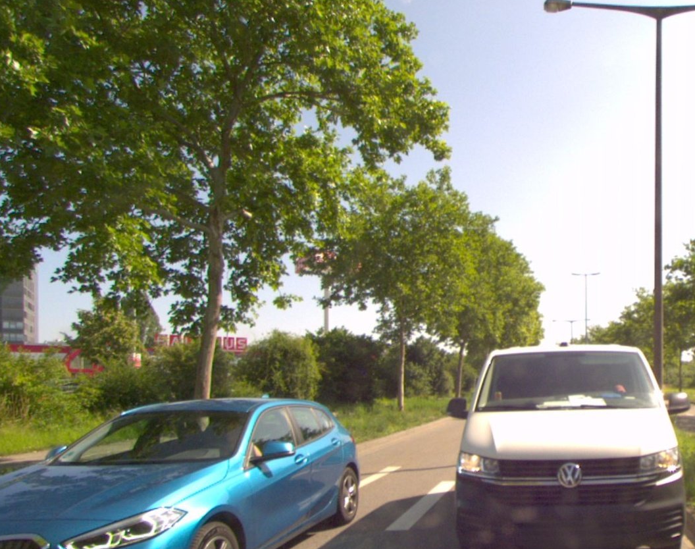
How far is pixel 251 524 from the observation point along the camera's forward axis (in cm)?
484

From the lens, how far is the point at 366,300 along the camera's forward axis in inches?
986

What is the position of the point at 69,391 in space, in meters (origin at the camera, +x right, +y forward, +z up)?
(-7.50, 20.38, -3.56)

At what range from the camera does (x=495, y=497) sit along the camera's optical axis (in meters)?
4.06

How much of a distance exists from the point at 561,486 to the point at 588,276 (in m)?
44.9

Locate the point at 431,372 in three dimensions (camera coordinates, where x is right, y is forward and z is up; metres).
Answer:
(8.68, 62.72, -9.89)

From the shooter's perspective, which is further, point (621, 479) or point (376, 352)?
point (376, 352)

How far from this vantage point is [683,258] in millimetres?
38343

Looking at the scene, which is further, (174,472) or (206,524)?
(174,472)

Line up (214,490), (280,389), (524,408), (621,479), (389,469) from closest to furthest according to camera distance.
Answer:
1. (621,479)
2. (214,490)
3. (524,408)
4. (389,469)
5. (280,389)

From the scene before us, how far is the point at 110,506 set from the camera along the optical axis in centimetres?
438

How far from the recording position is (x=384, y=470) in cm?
1169

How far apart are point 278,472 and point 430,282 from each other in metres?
20.7

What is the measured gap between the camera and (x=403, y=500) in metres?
8.44

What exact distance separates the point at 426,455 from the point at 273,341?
19.3 metres

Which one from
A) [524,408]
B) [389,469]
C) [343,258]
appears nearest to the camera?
[524,408]

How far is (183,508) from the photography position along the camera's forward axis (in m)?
4.29

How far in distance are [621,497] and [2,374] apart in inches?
738

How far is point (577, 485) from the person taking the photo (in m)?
3.65

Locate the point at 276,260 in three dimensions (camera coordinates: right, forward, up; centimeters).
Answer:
(-132, 1459, 24)

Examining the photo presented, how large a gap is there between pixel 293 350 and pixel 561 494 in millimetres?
28506

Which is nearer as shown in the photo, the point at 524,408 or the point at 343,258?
the point at 524,408

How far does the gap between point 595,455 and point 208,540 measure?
2784 millimetres
